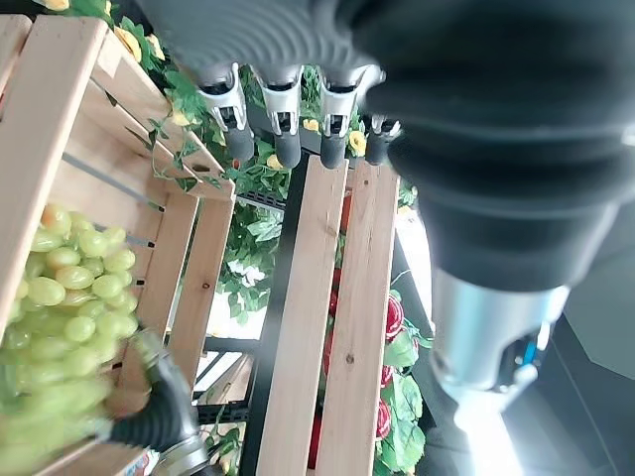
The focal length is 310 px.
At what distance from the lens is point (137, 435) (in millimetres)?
296

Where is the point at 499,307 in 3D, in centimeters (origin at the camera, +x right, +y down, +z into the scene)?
(4.5, 1.3, 7.9)

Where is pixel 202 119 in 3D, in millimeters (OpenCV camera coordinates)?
(-131, -147, 334)

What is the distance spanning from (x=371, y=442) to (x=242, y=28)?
1.096 ft

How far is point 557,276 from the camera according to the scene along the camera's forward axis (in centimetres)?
7.3

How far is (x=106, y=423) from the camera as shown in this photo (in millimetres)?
292

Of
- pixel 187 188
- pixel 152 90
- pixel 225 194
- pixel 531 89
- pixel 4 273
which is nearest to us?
pixel 531 89

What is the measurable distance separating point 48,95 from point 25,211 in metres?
0.080

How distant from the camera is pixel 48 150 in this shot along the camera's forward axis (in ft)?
0.648

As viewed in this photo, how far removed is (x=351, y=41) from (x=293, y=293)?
0.299m

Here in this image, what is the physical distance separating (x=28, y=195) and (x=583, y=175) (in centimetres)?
26.9

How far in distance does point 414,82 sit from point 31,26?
296 mm

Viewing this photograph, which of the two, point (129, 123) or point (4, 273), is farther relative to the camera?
point (129, 123)

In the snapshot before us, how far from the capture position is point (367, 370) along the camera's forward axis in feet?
1.047

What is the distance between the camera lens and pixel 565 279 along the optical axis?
0.076 m

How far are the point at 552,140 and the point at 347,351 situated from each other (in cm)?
29.9

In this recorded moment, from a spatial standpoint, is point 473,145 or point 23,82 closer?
point 473,145

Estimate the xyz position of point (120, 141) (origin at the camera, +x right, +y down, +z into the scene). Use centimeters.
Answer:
(-24.7, -13.9, 37.7)

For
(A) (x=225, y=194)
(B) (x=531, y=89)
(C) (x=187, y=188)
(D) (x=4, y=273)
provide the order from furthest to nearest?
1. (A) (x=225, y=194)
2. (C) (x=187, y=188)
3. (D) (x=4, y=273)
4. (B) (x=531, y=89)

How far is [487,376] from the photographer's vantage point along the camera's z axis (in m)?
0.106

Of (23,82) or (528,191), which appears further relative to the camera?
(23,82)

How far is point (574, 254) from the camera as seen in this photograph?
0.069 meters

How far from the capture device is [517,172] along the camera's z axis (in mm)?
60
